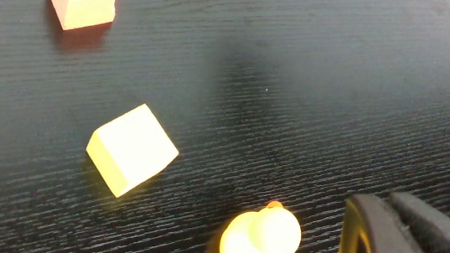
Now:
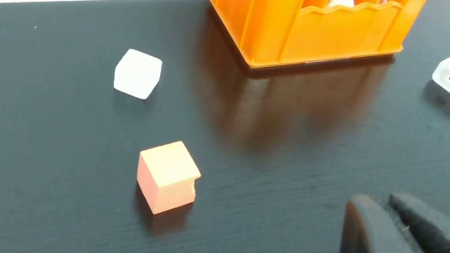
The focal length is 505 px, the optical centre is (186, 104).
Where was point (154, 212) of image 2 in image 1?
[64, 27]
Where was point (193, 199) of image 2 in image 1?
[112, 19]
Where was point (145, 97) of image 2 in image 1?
out of view
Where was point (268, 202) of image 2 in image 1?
[196, 32]
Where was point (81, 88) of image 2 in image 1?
out of view
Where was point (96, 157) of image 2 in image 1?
out of view
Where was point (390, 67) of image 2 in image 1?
out of view
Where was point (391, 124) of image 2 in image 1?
out of view
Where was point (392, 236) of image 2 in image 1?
on the gripper
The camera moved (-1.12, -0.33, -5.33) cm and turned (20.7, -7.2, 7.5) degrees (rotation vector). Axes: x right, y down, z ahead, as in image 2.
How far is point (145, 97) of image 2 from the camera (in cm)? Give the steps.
Match in image 1: out of view, so can't triangulate
Depth by eye ~ 51.1 cm
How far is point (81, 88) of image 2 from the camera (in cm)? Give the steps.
Match in image 1: out of view, so can't triangulate
Depth by eye ~ 51.3 cm
